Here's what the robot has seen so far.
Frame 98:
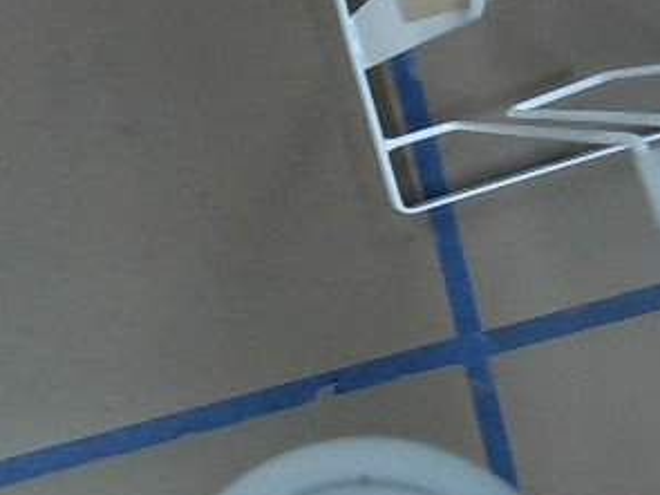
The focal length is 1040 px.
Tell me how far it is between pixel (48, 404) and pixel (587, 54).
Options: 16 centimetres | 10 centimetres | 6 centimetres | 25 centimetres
25 centimetres
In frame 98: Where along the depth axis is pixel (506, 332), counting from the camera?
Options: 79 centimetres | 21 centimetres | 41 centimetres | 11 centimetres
41 centimetres
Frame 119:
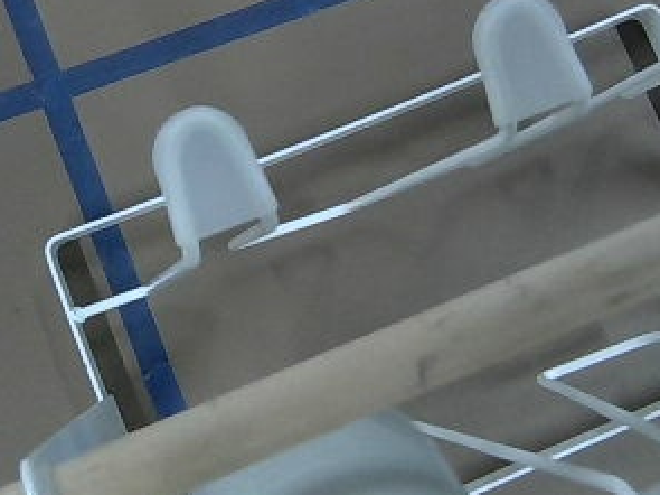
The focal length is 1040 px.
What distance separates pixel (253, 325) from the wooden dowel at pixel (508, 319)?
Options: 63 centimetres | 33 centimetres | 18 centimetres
18 centimetres
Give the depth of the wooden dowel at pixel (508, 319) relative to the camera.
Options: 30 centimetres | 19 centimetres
19 centimetres
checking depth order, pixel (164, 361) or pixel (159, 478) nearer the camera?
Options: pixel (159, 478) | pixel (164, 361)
pixel (159, 478)
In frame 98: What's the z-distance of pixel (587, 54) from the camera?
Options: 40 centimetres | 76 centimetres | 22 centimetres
40 centimetres
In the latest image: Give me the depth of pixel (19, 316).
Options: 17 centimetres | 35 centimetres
35 centimetres
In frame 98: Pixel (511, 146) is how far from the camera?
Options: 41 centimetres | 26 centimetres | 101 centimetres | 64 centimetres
41 centimetres
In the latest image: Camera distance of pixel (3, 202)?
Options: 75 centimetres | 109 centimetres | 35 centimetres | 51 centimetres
35 centimetres
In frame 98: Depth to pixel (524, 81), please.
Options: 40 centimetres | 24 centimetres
40 centimetres
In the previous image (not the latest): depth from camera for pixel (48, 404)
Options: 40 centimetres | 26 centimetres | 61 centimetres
40 centimetres
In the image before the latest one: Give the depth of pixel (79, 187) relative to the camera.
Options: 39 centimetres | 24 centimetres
39 centimetres
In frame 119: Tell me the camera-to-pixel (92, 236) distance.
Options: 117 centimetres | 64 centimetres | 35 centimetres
35 centimetres
